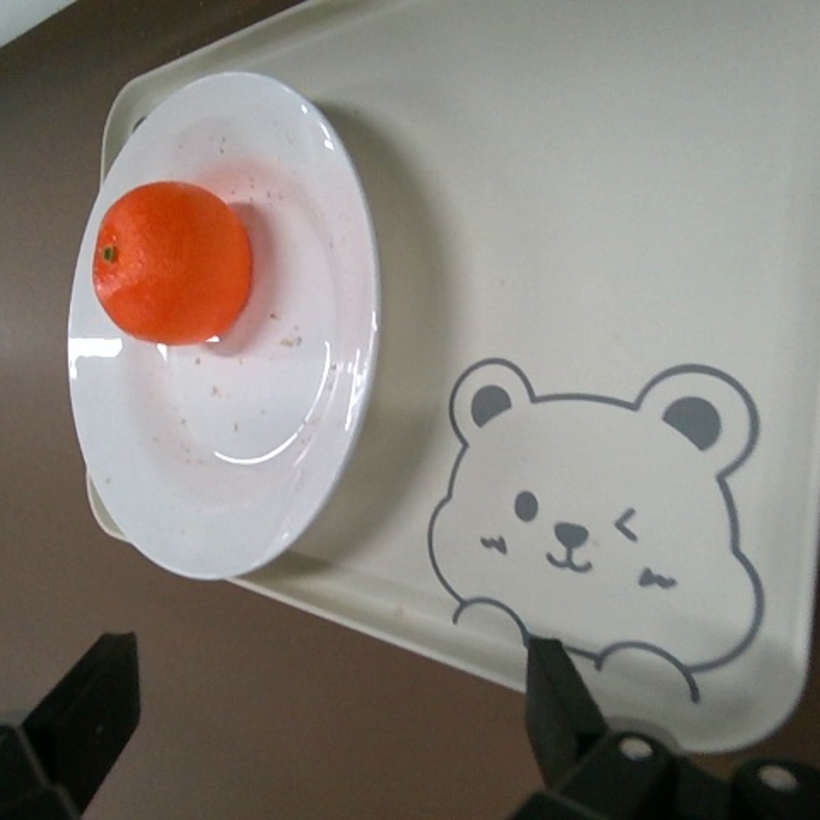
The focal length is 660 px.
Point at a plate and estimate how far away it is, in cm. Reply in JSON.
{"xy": [216, 443], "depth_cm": 34.1}
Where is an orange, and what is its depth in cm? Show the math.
Pixel: (175, 255)
Edge pixels: (171, 181), (171, 344)
Apparent size = 344 − 181 = 163 px
Actual size ≈ 7.1 cm
Distance = focal length × actual size ÷ apparent size = 660 × 7.1 ÷ 163 = 28.7 cm
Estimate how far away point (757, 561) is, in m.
0.188
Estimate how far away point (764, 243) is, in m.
0.188
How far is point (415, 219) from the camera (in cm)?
26.6
